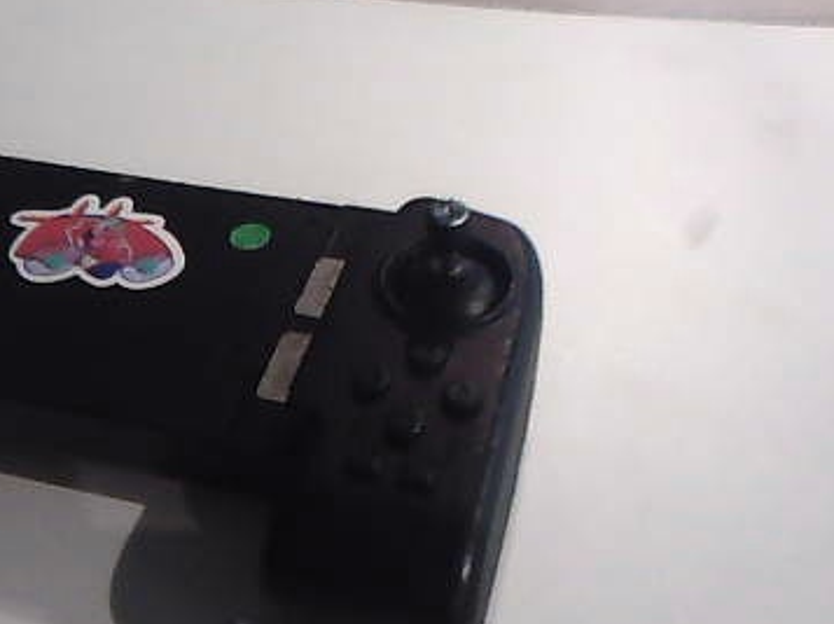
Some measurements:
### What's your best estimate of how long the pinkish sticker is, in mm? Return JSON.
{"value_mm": 43}

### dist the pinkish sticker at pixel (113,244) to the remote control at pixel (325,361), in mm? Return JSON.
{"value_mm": 76}

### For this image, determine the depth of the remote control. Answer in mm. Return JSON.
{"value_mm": 216}

